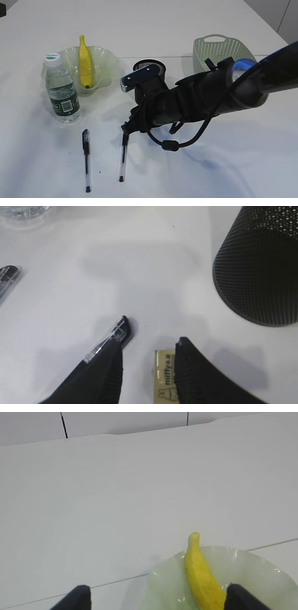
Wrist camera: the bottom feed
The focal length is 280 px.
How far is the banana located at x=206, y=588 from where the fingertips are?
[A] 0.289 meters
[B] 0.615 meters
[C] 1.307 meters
[A] 0.289 meters

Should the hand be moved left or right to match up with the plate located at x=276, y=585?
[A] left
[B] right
[B] right

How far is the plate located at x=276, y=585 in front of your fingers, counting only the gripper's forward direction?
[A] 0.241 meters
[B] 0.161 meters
[A] 0.241 meters

